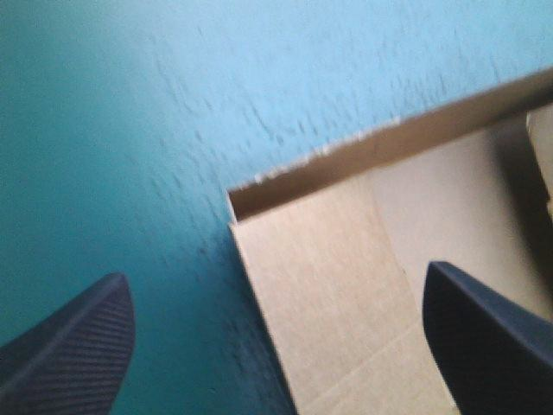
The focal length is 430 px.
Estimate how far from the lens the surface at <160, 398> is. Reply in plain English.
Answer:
The estimated depth of the surface at <160, 398> from the camera is 30.5 cm.
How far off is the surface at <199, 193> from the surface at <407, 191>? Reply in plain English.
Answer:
The straight-line distance between the surface at <407, 191> and the surface at <199, 193> is 16.1 cm.
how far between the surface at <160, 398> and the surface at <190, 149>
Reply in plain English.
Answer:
The estimated distance from the surface at <190, 149> to the surface at <160, 398> is 18.0 cm.
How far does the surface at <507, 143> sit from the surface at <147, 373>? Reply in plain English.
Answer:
From the surface at <147, 373> to the surface at <507, 143> it is 32.7 cm.
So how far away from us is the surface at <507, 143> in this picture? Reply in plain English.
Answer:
The camera's distance to the surface at <507, 143> comes out to 34.8 cm.
